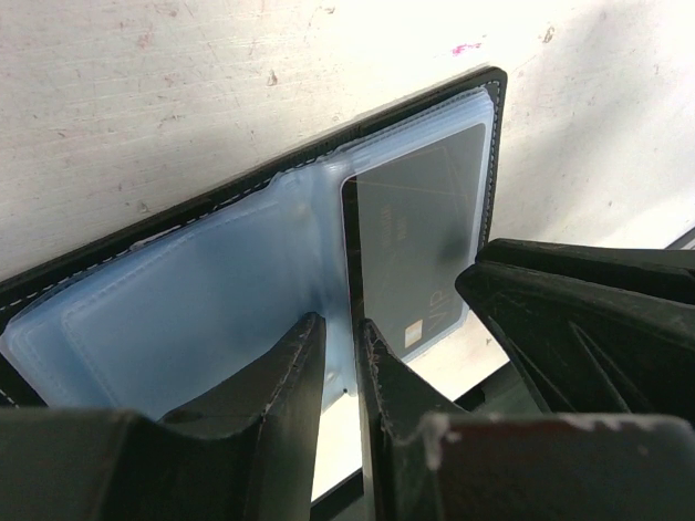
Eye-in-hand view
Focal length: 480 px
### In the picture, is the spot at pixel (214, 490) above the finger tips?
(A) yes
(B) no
(B)

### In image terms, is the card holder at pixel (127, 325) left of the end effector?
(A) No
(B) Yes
(B)

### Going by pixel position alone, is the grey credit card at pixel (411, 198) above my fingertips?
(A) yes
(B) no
(A)

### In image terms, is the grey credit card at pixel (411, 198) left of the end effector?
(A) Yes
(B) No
(B)

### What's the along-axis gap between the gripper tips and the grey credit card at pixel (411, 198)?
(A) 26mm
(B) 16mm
(A)

